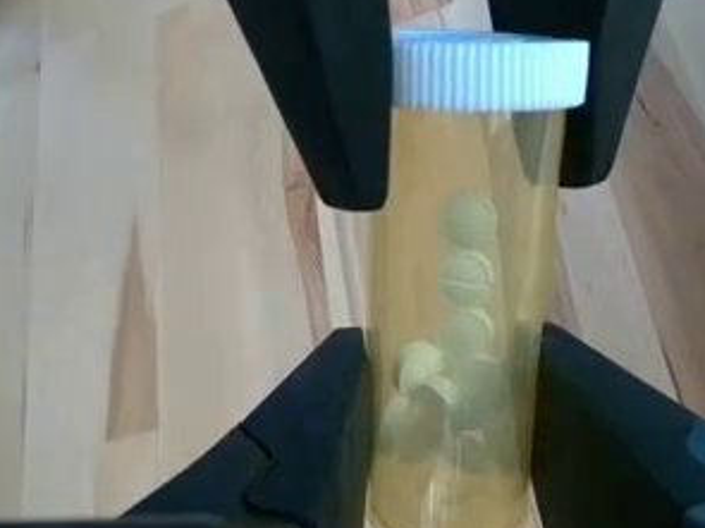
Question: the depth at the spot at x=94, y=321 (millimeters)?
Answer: roughly 405 mm

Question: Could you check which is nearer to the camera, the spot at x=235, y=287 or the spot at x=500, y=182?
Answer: the spot at x=500, y=182

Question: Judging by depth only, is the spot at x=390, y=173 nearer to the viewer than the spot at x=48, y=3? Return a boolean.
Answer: true

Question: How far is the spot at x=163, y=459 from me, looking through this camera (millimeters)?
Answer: roughly 363 mm

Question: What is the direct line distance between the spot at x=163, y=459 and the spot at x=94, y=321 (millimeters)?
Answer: roughly 87 mm

